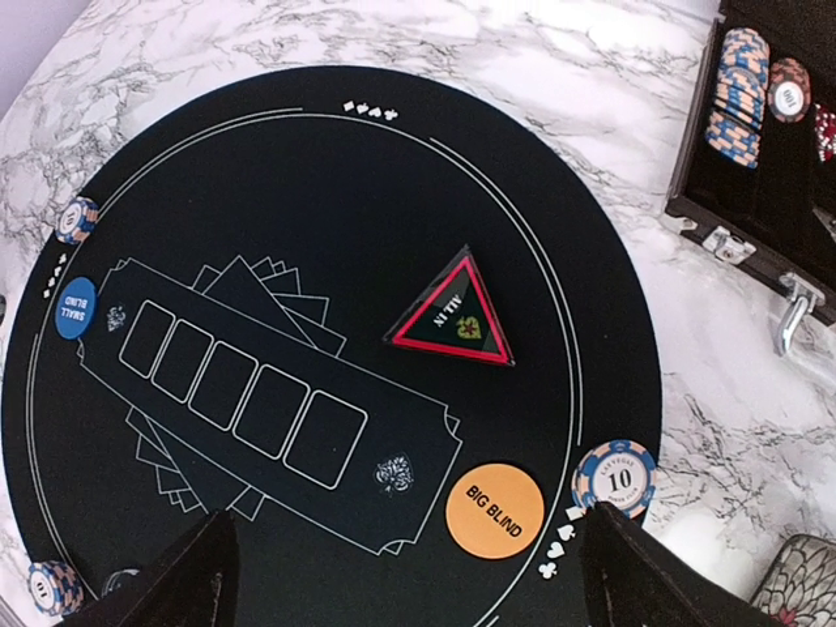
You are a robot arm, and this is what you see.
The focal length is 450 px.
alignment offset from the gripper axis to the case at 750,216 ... Right: 0.187 m, then up: 0.049 m.
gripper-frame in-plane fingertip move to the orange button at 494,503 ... Right: 0.042 m, then down: 0.089 m.
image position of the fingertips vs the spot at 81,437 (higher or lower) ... Lower.
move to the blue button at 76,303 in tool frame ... Left: 0.251 m, then down: 0.030 m, then forward: 0.193 m.
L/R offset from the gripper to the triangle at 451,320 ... Right: 0.022 m.
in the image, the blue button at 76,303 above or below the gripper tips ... Above.
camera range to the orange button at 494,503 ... 0.207 m.
